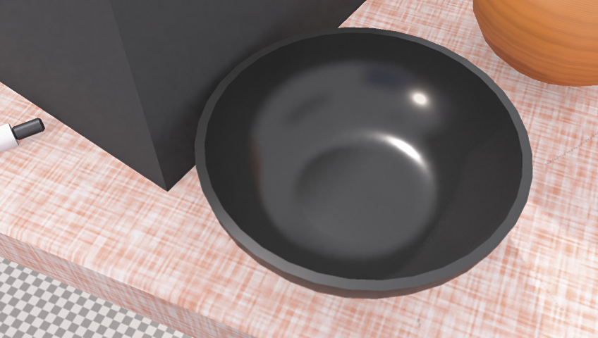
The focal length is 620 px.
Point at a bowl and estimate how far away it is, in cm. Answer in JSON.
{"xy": [363, 162], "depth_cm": 22.4}
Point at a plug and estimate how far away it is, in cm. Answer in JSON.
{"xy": [19, 133], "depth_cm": 23.0}
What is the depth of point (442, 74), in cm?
22.0
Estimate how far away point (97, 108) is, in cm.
20.9
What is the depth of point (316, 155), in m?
0.226
